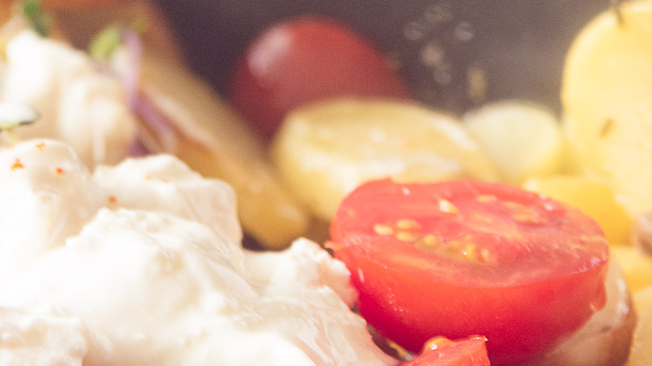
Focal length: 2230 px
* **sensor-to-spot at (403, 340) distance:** 26.7 centimeters.
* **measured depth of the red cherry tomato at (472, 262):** 26.5 centimeters.
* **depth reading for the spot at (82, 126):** 31.1 centimeters.
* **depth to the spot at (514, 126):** 33.6 centimeters.
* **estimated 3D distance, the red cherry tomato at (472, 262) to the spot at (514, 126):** 7.5 centimeters.
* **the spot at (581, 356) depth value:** 27.1 centimeters.
